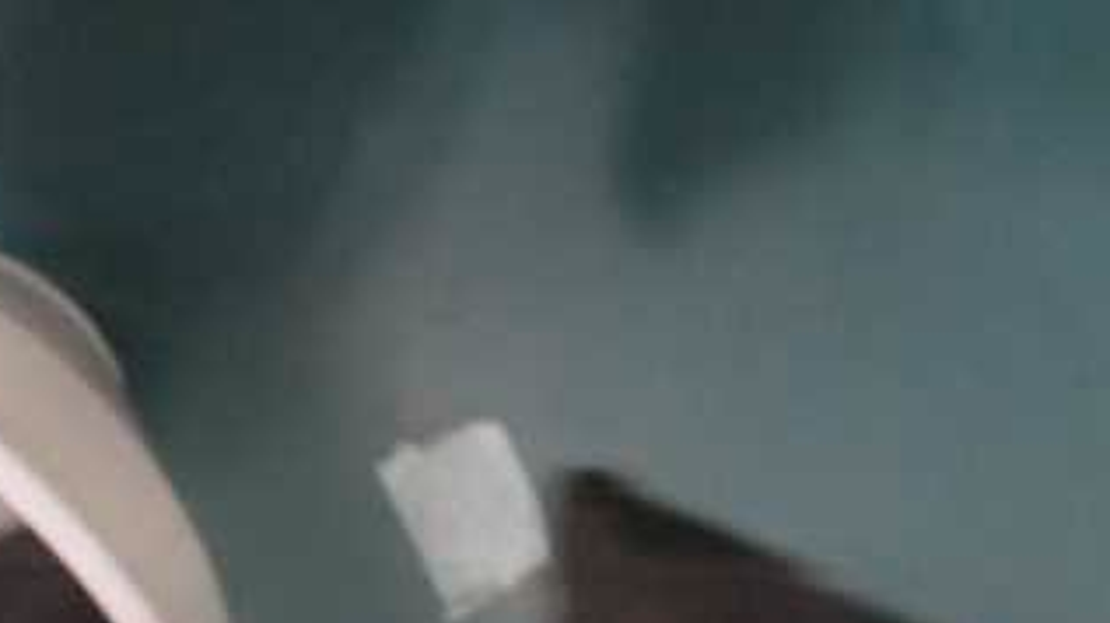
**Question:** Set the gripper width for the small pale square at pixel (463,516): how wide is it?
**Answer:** About 1.3 cm.

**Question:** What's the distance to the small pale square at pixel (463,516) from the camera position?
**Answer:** About 20.1 cm.

